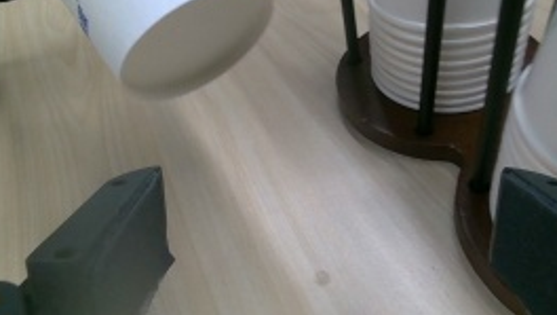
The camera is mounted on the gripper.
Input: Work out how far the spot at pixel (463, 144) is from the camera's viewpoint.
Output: About 19.8 centimeters
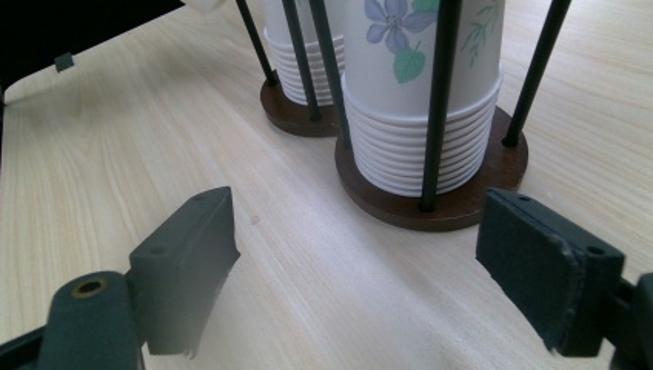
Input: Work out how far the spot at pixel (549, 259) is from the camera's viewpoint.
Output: About 7.0 centimeters
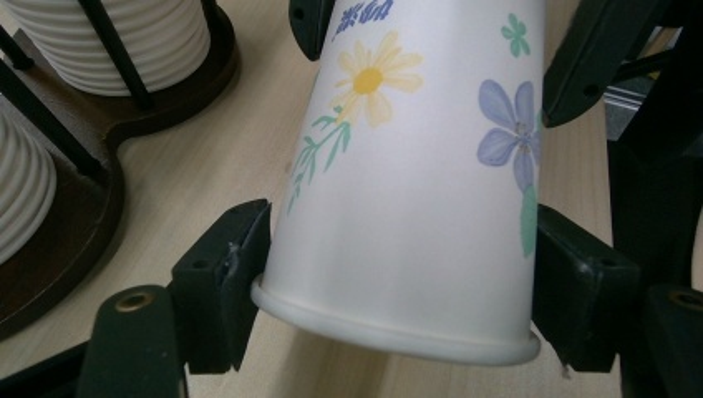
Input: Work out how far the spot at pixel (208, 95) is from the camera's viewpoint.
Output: About 17.8 centimeters
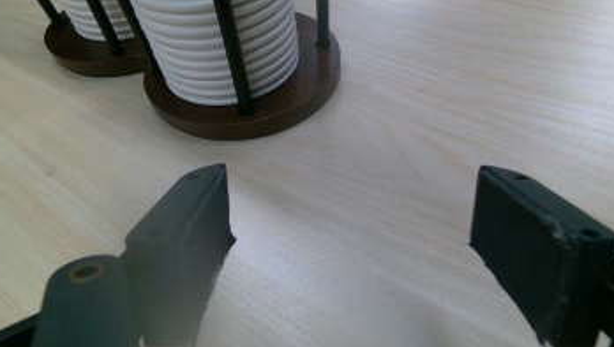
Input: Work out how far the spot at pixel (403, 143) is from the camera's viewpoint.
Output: About 17.6 centimeters
